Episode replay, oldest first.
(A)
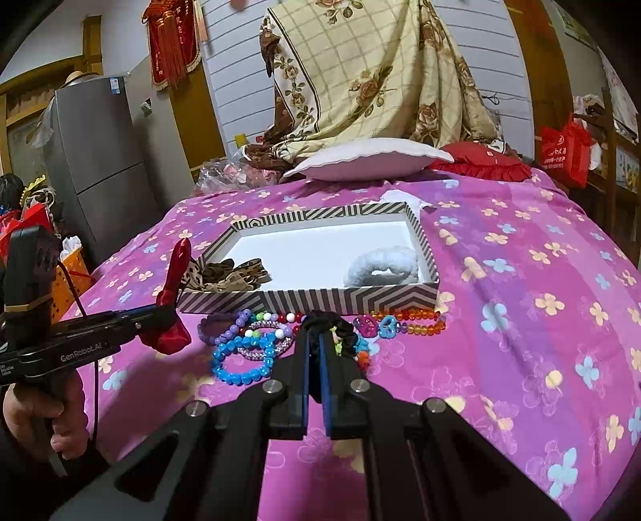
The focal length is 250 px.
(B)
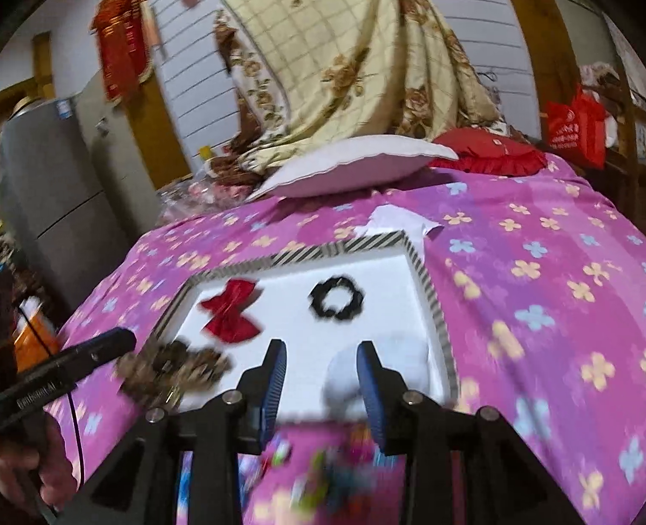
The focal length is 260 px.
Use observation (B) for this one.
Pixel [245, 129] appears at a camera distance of 0.929 meters.
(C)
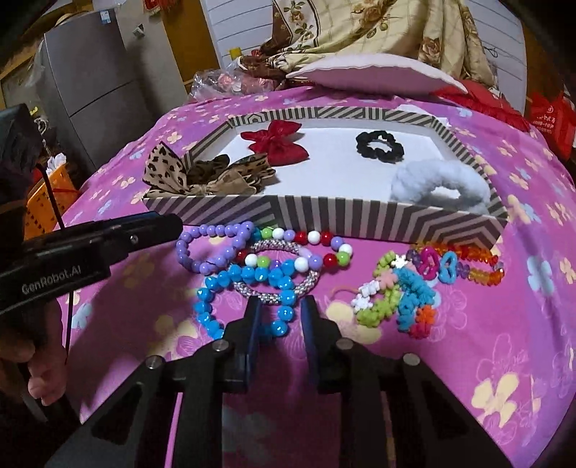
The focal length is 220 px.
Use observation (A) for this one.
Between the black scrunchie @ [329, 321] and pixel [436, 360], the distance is 0.116 meters.
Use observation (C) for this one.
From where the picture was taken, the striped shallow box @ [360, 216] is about 0.135 meters away.
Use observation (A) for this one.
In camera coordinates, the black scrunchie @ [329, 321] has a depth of 0.138 meters.
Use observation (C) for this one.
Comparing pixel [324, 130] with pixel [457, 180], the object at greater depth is pixel [324, 130].
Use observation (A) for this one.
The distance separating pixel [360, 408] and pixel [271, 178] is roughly 0.959 meters.
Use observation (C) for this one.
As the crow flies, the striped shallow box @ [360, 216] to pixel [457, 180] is 0.075 meters.
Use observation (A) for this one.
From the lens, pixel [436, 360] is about 0.180 meters away.
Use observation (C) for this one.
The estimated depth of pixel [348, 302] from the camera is 0.126 meters.
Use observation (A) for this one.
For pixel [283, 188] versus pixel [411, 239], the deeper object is pixel [283, 188].
